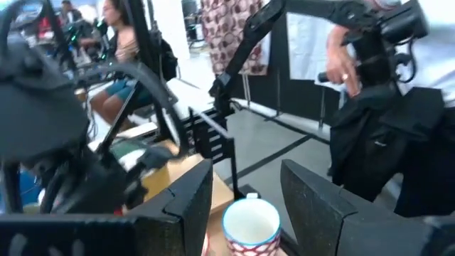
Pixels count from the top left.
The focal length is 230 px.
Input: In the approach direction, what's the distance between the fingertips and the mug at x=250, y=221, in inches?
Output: Approx. 7.1 inches.
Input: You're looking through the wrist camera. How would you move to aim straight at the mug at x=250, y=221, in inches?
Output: Right: 0.8 inches; down: 7.5 inches.
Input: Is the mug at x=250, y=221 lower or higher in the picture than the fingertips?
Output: Lower.
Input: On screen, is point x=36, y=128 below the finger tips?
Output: No.
